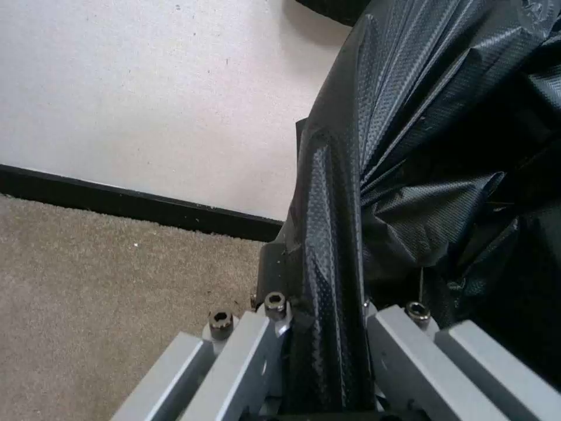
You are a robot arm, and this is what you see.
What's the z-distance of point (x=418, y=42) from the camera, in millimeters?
125
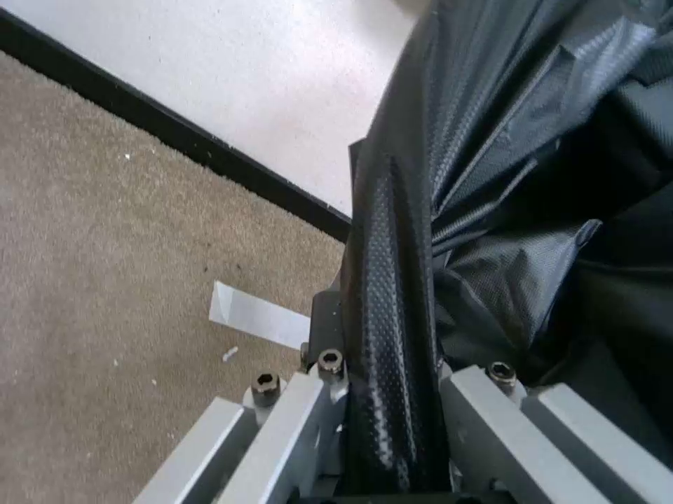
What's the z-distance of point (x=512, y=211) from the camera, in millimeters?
157
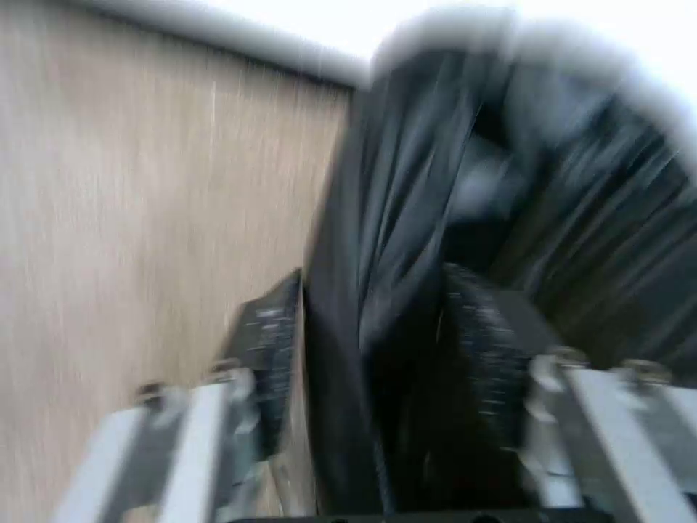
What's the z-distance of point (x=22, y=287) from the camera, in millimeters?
338
